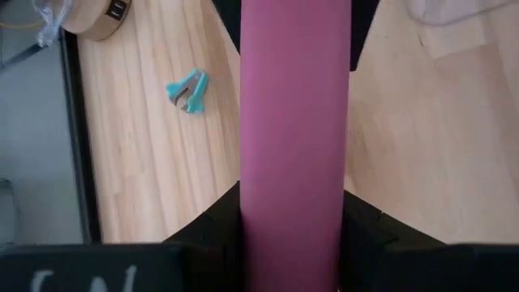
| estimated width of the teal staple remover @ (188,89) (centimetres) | 5 |
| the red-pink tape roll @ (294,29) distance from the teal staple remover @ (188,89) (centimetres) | 29 |
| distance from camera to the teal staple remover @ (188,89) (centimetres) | 34 |
